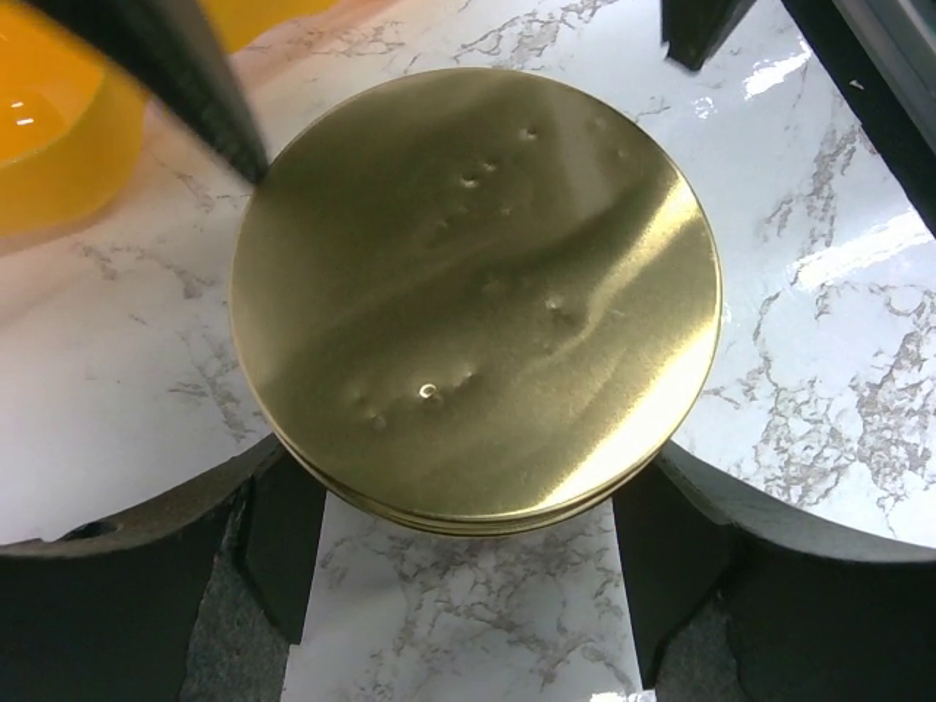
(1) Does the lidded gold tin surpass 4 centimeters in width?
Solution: yep
